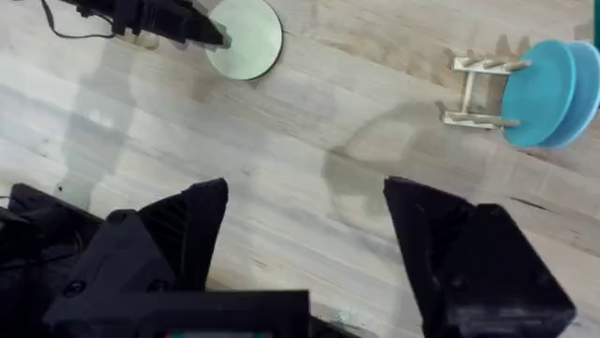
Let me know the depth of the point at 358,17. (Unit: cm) Around 45.9 centimeters.
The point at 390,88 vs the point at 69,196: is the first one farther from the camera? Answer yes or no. No.
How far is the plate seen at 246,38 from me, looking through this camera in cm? Around 48.5 centimeters.
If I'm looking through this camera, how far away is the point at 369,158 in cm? Around 47.9 centimeters.
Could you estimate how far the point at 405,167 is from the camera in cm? Around 47.1 centimeters.
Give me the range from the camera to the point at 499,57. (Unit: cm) Around 43.4 centimeters.
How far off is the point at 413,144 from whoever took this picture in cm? Around 46.6 centimeters.
